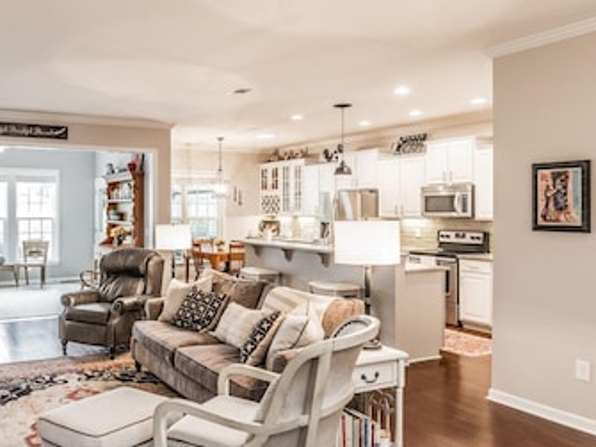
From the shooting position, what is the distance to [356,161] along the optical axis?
29.5 ft

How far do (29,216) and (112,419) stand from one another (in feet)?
28.3

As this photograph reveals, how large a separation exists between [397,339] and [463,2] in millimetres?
3049

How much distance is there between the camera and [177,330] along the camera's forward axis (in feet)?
14.7

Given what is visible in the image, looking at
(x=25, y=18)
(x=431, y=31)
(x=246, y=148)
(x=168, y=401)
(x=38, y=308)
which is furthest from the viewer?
(x=246, y=148)

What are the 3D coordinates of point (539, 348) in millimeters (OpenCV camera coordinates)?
(1616, 847, 4333)

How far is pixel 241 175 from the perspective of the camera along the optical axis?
11068 mm

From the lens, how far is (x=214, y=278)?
15.4 ft

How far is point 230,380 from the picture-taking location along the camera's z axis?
3.42 m

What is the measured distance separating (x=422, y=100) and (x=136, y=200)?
13.2ft

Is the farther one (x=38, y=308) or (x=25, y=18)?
(x=38, y=308)

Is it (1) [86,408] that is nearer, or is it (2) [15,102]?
(1) [86,408]

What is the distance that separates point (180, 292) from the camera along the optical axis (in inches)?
189

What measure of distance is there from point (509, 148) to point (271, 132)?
4708mm

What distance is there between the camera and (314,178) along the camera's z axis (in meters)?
9.83

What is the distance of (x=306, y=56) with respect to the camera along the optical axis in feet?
14.5

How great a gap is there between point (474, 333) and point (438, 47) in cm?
384

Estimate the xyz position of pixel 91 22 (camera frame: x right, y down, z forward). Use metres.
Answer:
(-1.30, -1.27, 3.40)

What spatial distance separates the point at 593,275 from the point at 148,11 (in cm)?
324

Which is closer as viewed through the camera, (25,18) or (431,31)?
(25,18)

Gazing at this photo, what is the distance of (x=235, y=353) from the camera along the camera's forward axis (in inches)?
152

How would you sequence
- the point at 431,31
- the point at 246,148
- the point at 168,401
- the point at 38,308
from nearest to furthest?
the point at 168,401 → the point at 431,31 → the point at 38,308 → the point at 246,148

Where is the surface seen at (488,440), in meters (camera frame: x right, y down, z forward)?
(1.13, 1.33, 3.84)
